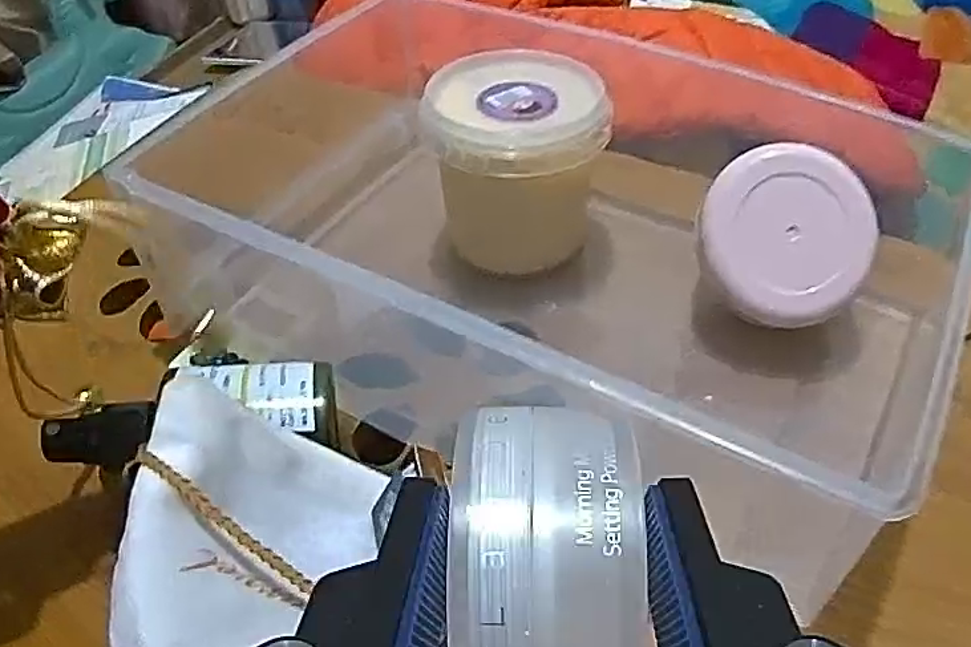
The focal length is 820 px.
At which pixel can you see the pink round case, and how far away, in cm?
<788, 235>, 26.0 centimetres
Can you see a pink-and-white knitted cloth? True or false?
False
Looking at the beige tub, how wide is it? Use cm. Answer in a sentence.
The true width of the beige tub is 5.4 centimetres.
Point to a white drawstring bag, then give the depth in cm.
<227, 561>, 16.3 centimetres
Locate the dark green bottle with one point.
<274, 381>
